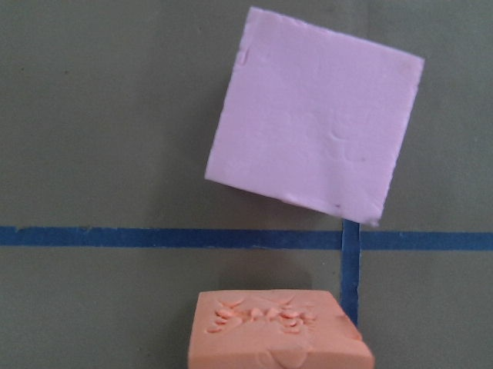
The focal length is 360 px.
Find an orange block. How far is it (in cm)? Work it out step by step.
Pixel: (276, 328)
Opposite edges: (192, 329), (357, 329)
Span in the image = 357 - 192 = 165 px
True span ≈ 5.7 cm
Depth = focal length * true span / span in the image = 360 * 5.7 / 165 = 12.4 cm
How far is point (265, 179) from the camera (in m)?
0.119
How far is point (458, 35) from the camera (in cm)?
18.0
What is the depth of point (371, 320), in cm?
18.3
